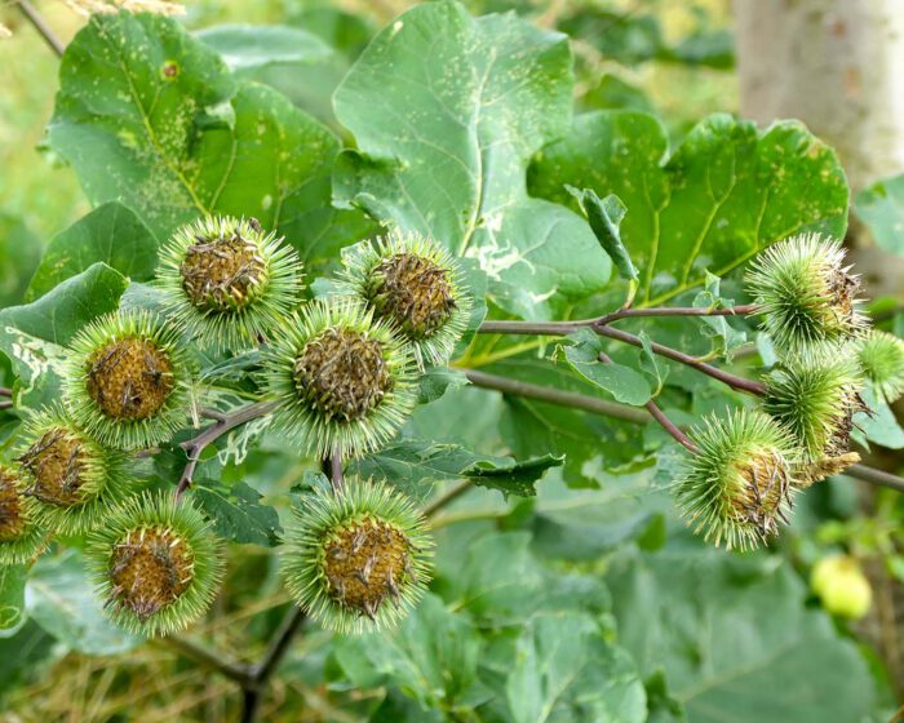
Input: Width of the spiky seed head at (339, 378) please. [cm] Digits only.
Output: 4
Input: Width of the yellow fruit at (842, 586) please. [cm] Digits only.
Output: 3
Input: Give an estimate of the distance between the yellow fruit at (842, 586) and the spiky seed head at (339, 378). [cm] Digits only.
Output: 44
